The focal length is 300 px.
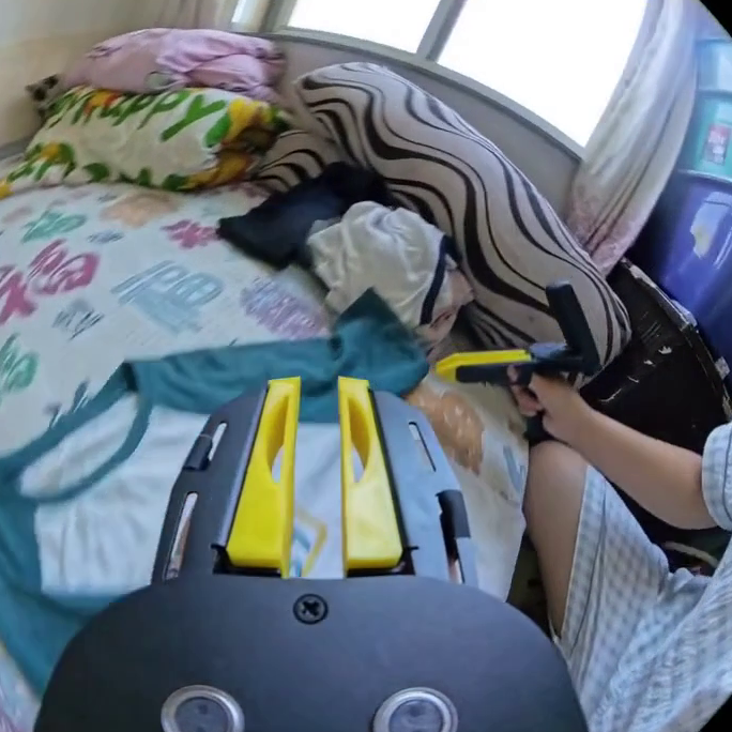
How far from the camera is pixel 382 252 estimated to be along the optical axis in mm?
435

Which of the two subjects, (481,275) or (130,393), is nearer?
(130,393)

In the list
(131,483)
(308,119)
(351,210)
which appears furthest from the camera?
(308,119)

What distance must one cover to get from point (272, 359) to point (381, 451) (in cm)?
30.1

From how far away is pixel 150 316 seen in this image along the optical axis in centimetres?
32.7

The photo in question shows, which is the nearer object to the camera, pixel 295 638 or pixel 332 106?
pixel 295 638

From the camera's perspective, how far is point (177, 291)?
0.37m

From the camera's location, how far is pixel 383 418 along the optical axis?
10.0 centimetres

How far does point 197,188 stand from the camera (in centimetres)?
61.6

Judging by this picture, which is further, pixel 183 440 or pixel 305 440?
pixel 305 440

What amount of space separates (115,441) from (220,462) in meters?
0.25

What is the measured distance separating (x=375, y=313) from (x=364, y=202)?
21.7cm

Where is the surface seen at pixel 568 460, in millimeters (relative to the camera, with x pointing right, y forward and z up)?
(331, 416, -146)

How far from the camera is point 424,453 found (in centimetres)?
8.8

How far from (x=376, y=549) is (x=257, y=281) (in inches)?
18.48

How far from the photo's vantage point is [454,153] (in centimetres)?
48.1

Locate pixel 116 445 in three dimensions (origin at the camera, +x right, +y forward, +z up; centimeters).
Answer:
(-23.7, 21.6, -7.7)

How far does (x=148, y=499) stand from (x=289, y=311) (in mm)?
320

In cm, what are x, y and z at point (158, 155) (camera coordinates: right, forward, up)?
(-47.3, 50.1, 51.7)

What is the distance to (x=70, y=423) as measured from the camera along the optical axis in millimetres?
201

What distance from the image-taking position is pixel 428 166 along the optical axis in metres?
0.48

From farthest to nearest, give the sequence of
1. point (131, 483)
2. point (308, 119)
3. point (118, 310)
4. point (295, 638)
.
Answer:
point (308, 119)
point (118, 310)
point (131, 483)
point (295, 638)

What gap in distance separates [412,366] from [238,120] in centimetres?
73.5
